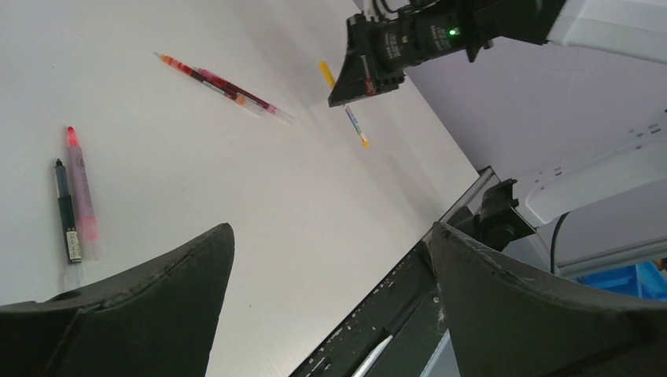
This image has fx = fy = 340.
Which lateral side of the black pen at (65,207), as seen in the photo, are the fingertips on?
A. right
B. left
=> A
So in this frame, is the pink pen at (86,220) off to the right or the left of the gripper?
A. left
B. right
=> A
Would the gripper's fingertips be short of the black pen at (65,207) after a 0.2 meters push forward?
A. Yes
B. No
=> B
